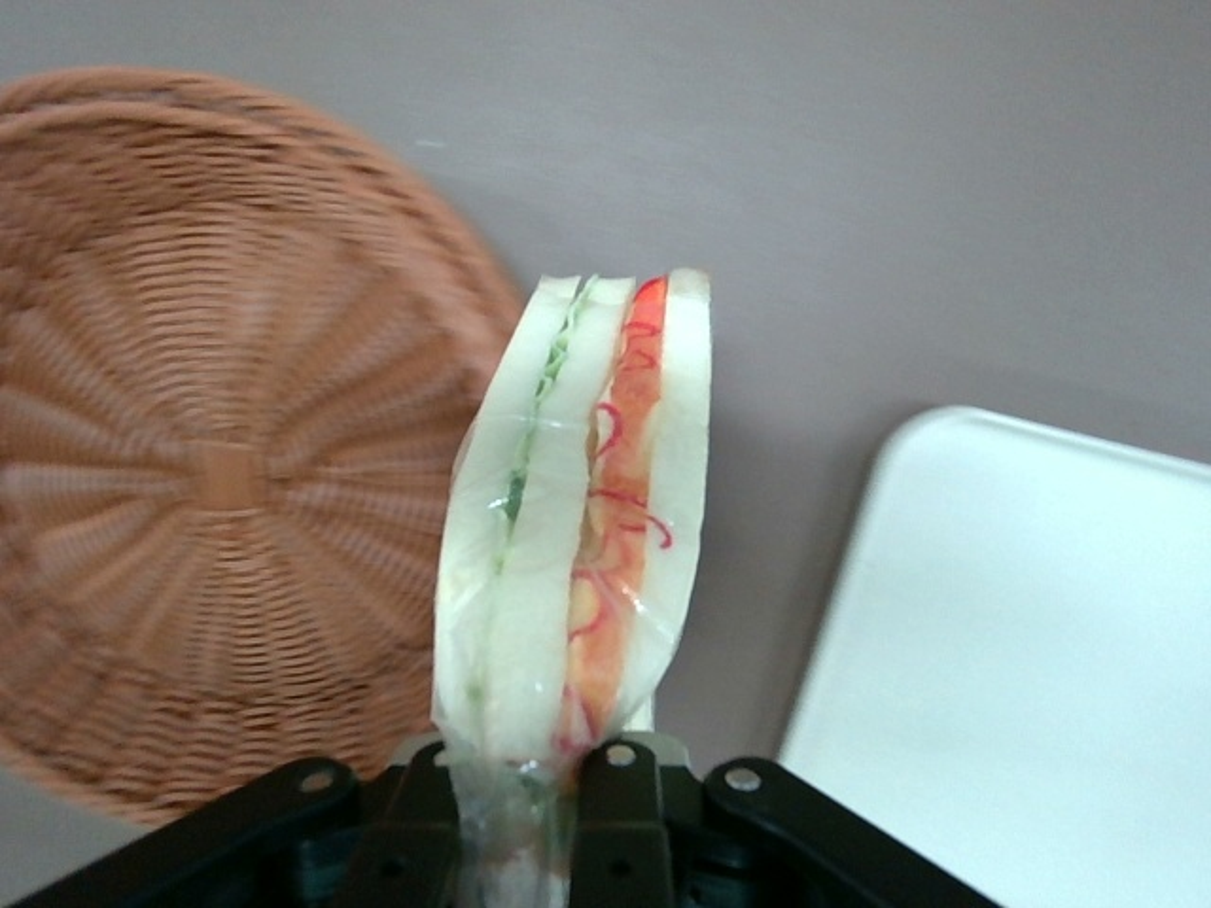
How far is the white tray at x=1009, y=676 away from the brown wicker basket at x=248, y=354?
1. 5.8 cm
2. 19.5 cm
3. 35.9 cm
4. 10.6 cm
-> 3
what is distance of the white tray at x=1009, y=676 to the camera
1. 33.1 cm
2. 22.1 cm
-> 1
